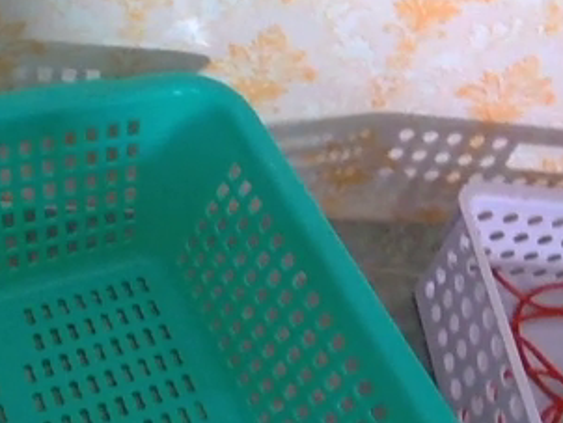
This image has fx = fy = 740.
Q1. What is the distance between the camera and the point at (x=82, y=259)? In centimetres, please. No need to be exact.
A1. I'd say 38 centimetres.

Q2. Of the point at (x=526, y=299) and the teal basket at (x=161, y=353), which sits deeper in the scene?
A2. The point at (x=526, y=299).

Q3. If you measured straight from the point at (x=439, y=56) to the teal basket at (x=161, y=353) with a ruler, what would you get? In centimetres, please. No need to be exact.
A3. It's about 21 centimetres.

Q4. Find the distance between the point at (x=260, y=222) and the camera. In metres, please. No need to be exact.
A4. Close to 0.34 metres.

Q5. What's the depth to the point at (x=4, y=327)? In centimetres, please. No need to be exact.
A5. 35 centimetres or so.

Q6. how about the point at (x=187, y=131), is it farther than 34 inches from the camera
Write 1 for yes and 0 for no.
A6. 0

